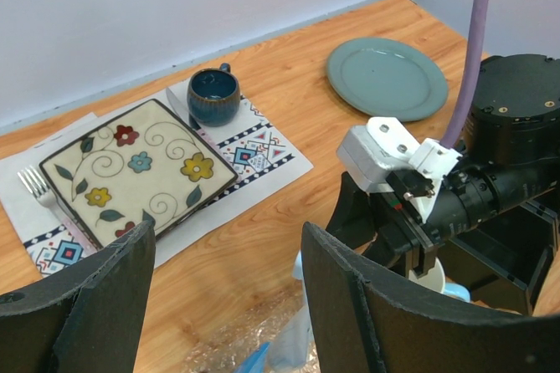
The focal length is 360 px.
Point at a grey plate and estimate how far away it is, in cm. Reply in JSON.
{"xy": [385, 78], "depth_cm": 67.5}
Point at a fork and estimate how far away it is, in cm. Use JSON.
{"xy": [33, 181], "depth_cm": 52.1}
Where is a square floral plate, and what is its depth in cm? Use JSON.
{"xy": [139, 171], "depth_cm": 53.5}
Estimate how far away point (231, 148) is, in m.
0.581
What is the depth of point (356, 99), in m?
0.636
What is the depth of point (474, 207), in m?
0.259
